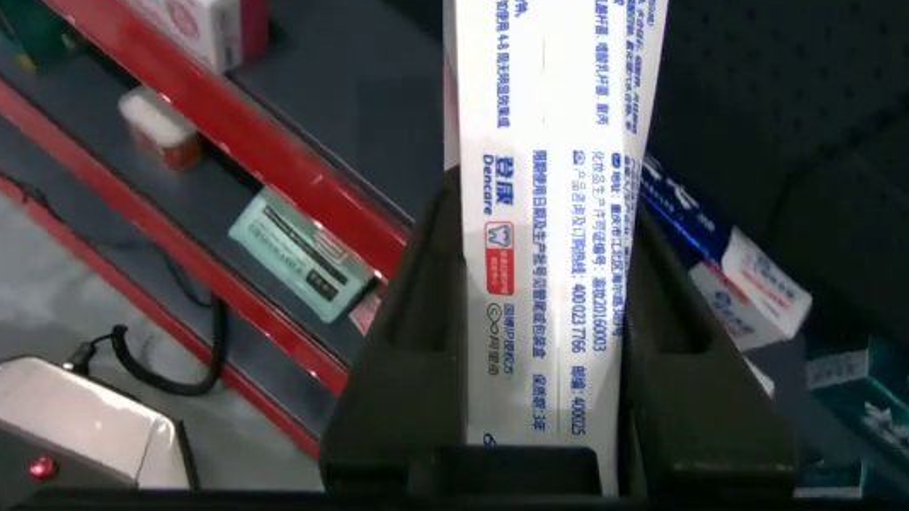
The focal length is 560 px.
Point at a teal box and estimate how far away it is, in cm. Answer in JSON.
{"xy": [300, 252], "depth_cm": 70.3}
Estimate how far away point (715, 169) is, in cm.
49.2
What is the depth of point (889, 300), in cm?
49.1
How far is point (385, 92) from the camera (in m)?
0.387
